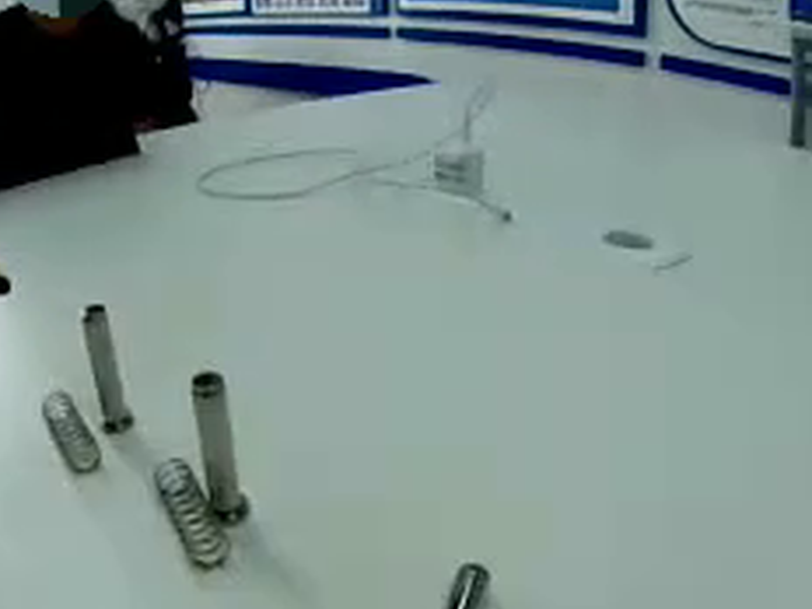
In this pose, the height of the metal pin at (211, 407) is 58 millimetres.
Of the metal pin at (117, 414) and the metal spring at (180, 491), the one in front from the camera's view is the metal spring.
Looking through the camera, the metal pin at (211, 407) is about 246 millimetres away.
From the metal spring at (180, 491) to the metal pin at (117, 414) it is 70 millimetres.
